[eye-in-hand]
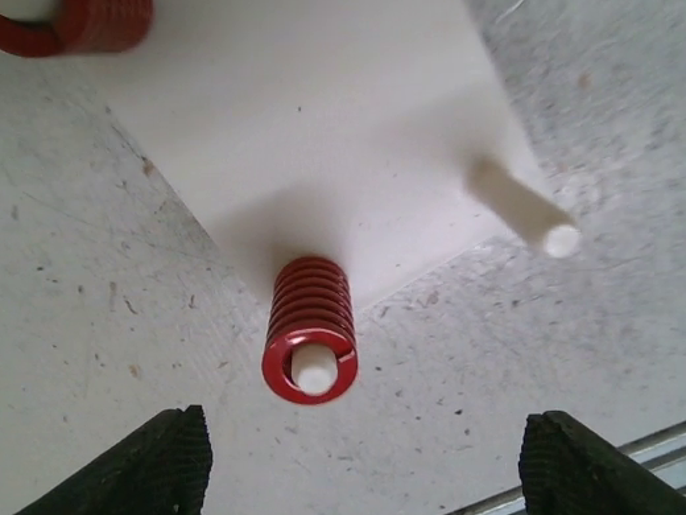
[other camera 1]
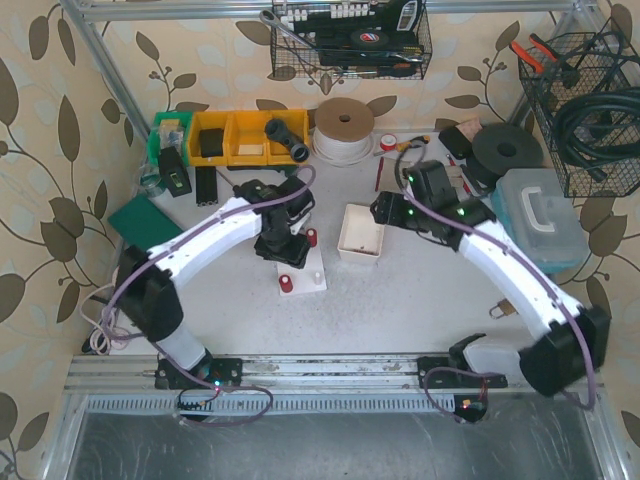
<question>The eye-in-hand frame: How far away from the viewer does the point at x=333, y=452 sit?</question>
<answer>10.1 in</answer>
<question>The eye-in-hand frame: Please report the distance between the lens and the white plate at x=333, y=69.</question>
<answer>6.9 in</answer>
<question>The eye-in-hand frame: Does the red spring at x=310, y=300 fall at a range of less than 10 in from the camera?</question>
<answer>Yes</answer>
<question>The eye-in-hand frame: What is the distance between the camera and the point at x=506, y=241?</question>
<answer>8.6 in</answer>
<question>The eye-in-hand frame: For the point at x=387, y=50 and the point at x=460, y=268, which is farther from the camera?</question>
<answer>The point at x=460, y=268</answer>
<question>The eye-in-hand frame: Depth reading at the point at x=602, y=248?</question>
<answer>8.7 in</answer>
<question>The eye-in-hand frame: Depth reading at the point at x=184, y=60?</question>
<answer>6.8 in</answer>
